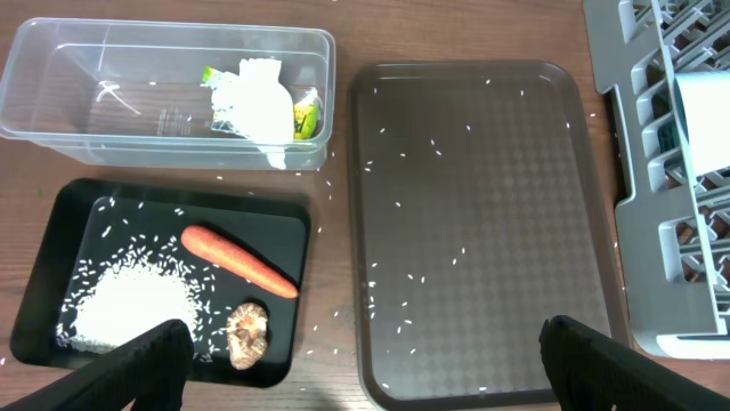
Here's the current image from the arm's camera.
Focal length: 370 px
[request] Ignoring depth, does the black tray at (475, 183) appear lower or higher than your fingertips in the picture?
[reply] higher
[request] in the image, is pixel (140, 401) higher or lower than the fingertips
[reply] lower
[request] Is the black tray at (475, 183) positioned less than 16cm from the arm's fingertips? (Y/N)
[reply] N
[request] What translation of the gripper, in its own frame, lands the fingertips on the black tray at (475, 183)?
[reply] right 13.0cm, down 10.1cm, forward 34.6cm
